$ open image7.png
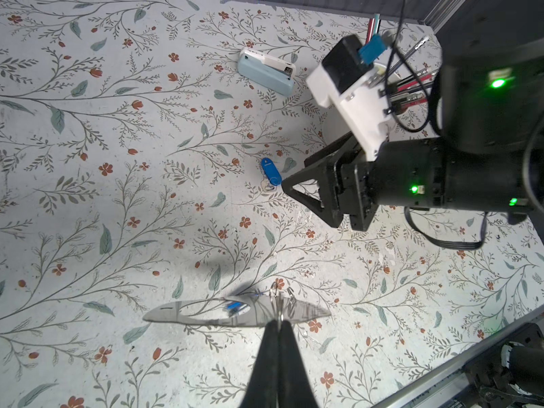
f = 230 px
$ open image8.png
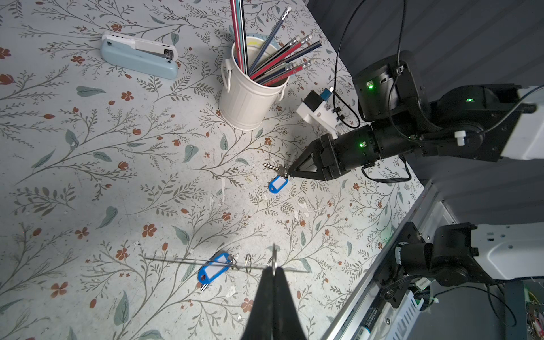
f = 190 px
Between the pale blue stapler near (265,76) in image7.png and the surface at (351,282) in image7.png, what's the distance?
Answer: 356 millimeters
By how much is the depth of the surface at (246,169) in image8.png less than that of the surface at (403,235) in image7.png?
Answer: 61 millimeters
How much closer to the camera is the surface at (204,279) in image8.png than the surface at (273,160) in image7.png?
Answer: 122 millimeters
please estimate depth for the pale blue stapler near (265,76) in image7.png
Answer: 404 millimeters
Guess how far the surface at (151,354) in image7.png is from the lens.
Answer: 267 millimeters
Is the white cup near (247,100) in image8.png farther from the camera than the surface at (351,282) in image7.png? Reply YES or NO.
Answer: NO
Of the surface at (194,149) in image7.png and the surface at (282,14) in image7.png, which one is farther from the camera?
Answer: the surface at (282,14) in image7.png
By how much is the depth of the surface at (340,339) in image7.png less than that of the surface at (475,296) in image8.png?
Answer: 180 millimeters
